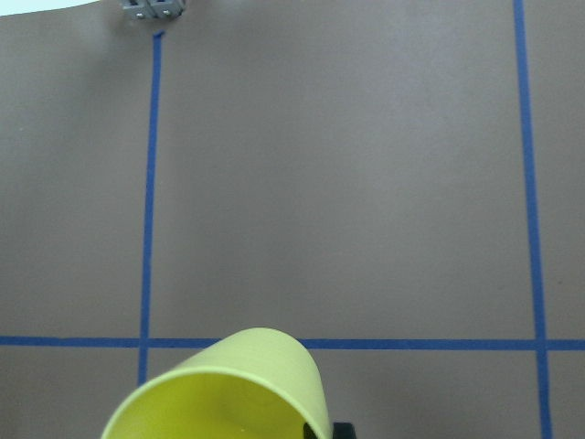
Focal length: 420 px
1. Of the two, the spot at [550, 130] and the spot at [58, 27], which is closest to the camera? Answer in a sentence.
I'd say the spot at [550, 130].
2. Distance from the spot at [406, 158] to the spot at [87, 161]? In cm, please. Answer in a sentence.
My estimate is 35.9cm.
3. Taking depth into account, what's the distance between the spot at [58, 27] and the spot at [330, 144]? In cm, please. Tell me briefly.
37.3cm
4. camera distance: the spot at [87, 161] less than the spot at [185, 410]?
No
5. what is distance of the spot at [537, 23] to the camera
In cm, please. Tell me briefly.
44.7cm from the camera.
